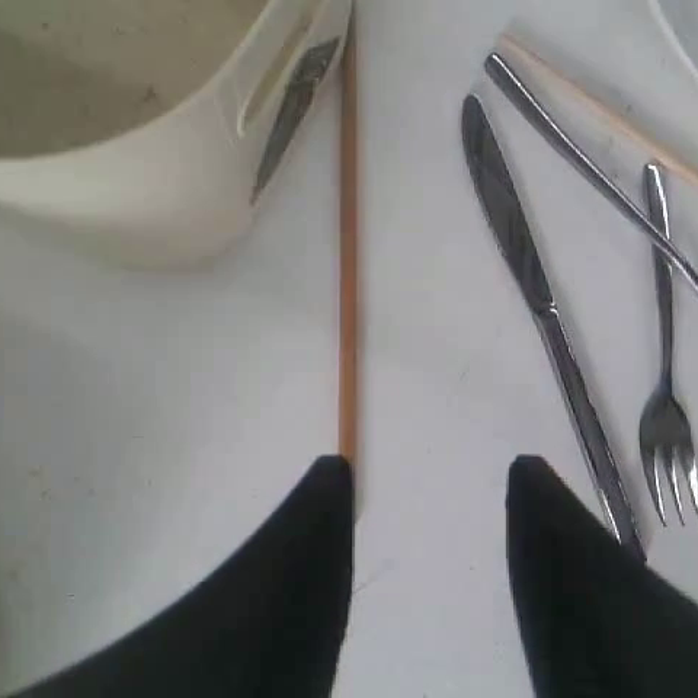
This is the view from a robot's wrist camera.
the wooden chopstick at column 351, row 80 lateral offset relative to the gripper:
3.3 cm left
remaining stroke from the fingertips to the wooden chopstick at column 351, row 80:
23.3 cm
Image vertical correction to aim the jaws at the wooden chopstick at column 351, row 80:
Up
